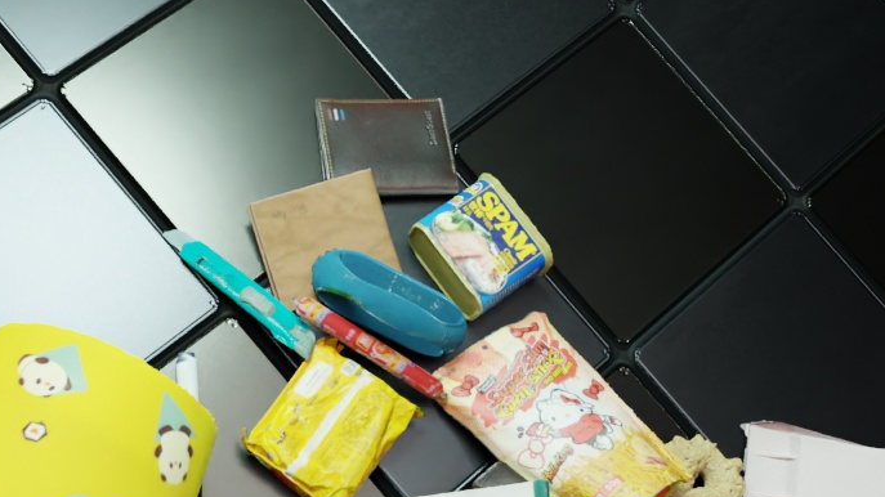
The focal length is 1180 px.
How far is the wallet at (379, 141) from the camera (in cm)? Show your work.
Endpoints: (320, 147), (452, 147)
Actual span: about 11.8 cm
Apparent span = 452 - 320 = 132 px
Distance from the camera = focal length * actual span / apparent span = 1180 * 11.8 / 132 = 105.5 cm
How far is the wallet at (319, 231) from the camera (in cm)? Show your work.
Endpoints: (261, 260), (387, 221)
Actual span: about 11.3 cm
Apparent span = sqrt((387 - 261)^2 + (260 - 221)^2) = 132 px
Distance from the camera = focal length * actual span / apparent span = 1180 * 11.3 / 132 = 101.0 cm
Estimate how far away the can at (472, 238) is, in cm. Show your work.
Endpoints: (445, 202), (511, 293)
Actual span: about 9.8 cm
Apparent span = sqrt((511 - 445)^2 + (293 - 202)^2) = 112 px
Distance from the camera = focal length * actual span / apparent span = 1180 * 9.8 / 112 = 103.2 cm
